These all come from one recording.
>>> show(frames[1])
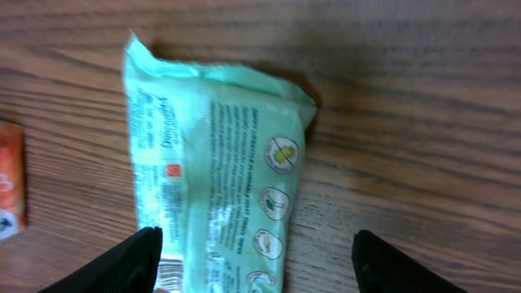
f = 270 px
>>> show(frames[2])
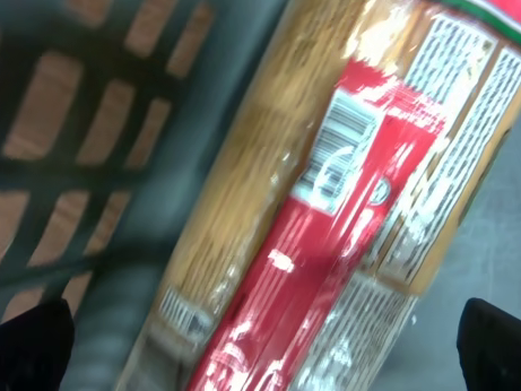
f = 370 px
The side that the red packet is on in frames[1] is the left.
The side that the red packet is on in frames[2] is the right.
